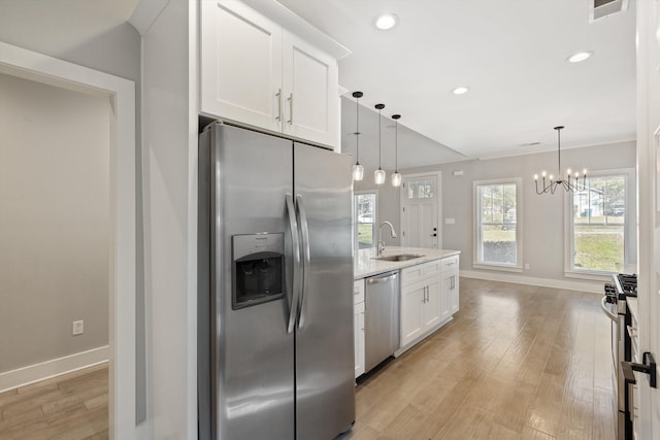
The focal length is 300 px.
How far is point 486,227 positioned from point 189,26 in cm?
672

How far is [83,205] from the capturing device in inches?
108

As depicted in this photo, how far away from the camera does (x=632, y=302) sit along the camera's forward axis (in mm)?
1564

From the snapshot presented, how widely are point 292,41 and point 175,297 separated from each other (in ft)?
4.87

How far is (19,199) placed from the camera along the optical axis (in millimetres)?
2443

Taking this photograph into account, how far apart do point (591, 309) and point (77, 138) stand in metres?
6.58

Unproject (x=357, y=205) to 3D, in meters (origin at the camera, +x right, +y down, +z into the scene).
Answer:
(0.84, -0.44, 9.14)

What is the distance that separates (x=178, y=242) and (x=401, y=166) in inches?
276

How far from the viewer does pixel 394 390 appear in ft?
7.75

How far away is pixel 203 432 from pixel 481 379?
2.22 metres

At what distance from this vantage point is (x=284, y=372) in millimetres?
1468

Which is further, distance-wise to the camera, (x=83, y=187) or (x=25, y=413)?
(x=83, y=187)

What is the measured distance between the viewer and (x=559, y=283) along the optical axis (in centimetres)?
568

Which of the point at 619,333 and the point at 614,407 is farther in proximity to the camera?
the point at 614,407

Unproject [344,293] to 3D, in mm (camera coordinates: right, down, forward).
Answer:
(91, 445, 1813)

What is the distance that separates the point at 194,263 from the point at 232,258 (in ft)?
0.60

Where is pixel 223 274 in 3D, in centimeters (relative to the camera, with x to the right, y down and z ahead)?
(-45, 23, 125)

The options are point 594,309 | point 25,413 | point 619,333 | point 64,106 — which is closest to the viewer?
point 619,333

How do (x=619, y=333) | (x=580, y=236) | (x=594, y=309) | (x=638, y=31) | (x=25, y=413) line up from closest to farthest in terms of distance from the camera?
(x=638, y=31)
(x=619, y=333)
(x=25, y=413)
(x=594, y=309)
(x=580, y=236)

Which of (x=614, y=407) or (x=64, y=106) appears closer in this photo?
(x=614, y=407)

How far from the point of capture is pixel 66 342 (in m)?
2.62

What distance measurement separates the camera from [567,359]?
9.34 feet

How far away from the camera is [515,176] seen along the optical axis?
6.17 meters
